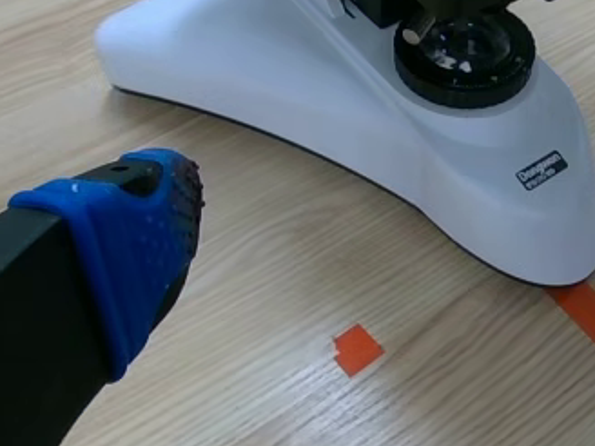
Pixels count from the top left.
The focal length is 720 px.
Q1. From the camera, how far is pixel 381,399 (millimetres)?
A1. 316 millimetres

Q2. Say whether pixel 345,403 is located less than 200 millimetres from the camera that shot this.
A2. no

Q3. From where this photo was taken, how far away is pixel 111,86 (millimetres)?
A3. 448 millimetres

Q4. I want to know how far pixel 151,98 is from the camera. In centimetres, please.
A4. 43.7 centimetres

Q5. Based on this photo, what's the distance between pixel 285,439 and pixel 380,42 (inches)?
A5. 7.4 inches

